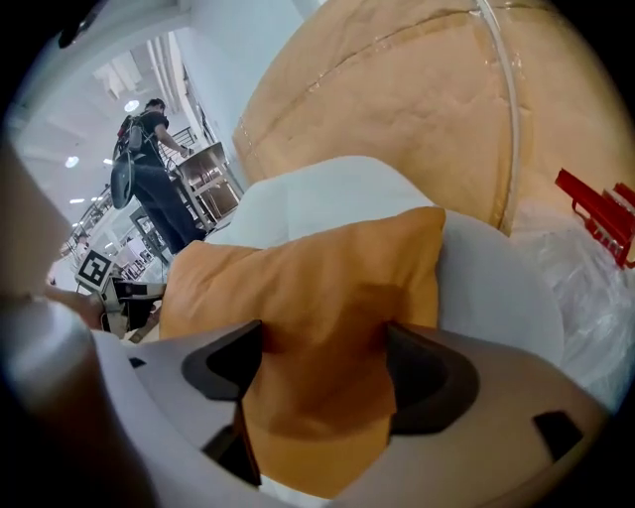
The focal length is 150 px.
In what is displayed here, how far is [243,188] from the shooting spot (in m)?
1.390

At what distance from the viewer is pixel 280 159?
74.3cm

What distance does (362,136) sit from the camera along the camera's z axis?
0.367m

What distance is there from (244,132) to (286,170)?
51.5 centimetres

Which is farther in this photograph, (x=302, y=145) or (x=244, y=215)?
(x=302, y=145)

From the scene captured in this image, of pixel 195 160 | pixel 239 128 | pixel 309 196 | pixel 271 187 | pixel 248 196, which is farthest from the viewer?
pixel 195 160

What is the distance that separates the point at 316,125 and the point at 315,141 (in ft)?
0.206

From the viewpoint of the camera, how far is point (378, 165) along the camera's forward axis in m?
0.188

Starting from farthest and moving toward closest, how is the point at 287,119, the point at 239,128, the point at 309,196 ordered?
the point at 239,128
the point at 287,119
the point at 309,196

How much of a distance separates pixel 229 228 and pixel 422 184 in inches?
21.75

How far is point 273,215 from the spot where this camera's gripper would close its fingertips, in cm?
25.0

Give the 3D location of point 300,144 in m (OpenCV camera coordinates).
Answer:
(-0.076, -0.458, 0.570)

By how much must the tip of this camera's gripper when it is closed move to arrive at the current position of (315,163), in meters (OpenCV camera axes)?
(-0.004, -0.420, 0.478)

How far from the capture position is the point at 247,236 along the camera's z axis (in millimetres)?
349

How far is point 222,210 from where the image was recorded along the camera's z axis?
2.287 metres

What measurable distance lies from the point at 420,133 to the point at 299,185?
0.313 m

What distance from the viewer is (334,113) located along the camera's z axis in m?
0.369

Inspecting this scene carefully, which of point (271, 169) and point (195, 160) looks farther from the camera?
point (195, 160)

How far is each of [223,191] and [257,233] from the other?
2.569 metres

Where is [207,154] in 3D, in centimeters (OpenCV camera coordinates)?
(-108.5, -93.9, 112.5)

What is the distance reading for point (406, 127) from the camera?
0.267 meters

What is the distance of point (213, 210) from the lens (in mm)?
2147

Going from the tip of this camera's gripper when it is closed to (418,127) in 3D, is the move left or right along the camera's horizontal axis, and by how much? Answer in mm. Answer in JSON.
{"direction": "right", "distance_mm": 240}

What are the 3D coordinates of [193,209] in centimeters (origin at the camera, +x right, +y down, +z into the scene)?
(-140.1, -44.6, 137.5)

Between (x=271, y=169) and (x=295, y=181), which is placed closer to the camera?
(x=295, y=181)

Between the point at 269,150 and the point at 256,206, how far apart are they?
2.182 ft
